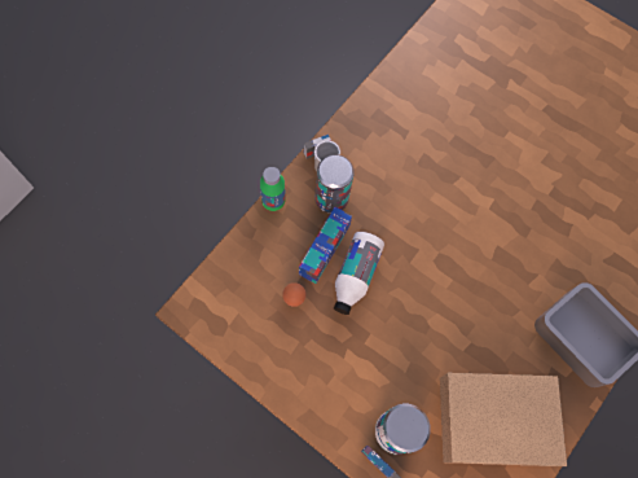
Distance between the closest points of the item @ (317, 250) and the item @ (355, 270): 0.7 inches
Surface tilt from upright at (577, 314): 90°
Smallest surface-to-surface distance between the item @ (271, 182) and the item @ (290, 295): 6.2 inches
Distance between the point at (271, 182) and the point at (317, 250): 5.9 inches
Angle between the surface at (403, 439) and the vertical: 89°
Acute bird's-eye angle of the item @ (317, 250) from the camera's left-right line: 61°
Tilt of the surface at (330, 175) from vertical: 89°
